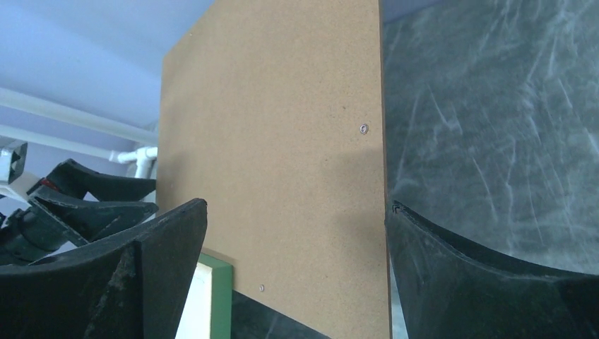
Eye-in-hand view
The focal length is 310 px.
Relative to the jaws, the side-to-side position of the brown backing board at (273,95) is 2 cm left.
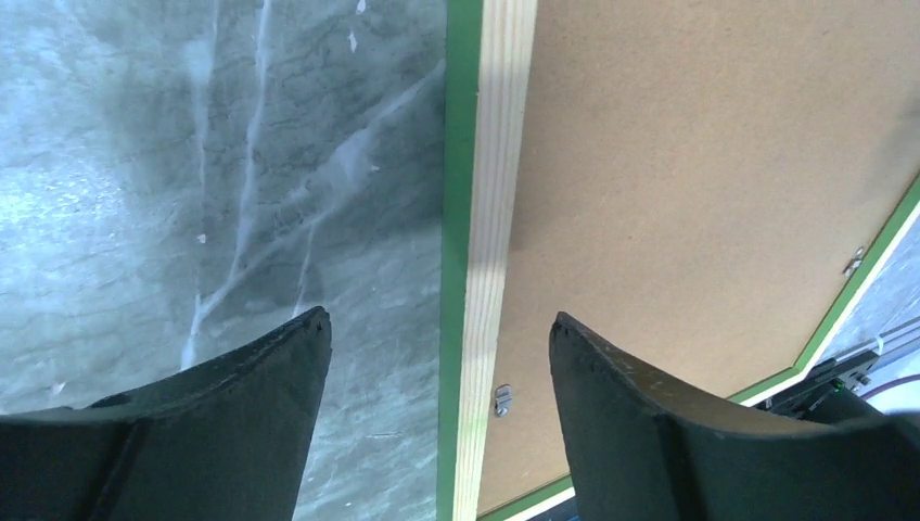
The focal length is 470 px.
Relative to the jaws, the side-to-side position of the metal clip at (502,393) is 3 cm right.
